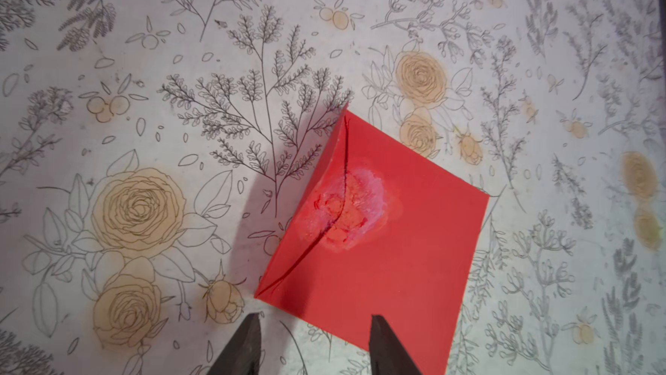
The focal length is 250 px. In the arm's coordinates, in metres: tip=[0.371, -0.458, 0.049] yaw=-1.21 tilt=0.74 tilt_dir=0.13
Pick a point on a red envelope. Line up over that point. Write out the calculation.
Red envelope: at (374, 252)
Spot straight below the gripper: (314, 312)
Error right in the image ≈ 0.029 m
Error up in the image ≈ 0.023 m
Image right, in the arm's axes = (cos(yaw), sin(yaw)) = (cos(-1.21), sin(-1.21)) = (0.353, -0.936)
Image up, in the arm's axes = (-sin(yaw), cos(yaw)) = (0.936, 0.353)
Move = error right × image right + error up × image up = 0.029 × (0.353, -0.936) + 0.023 × (0.936, 0.353) = (0.032, -0.019) m
New position = tip + move = (0.371, -0.458) + (0.032, -0.019) = (0.403, -0.477) m
Distance to move = √(0.032² + (-0.019)²) = 0.037 m
Already lined up (within 0.02 m)? 0.037 ≥ 0.02, so no
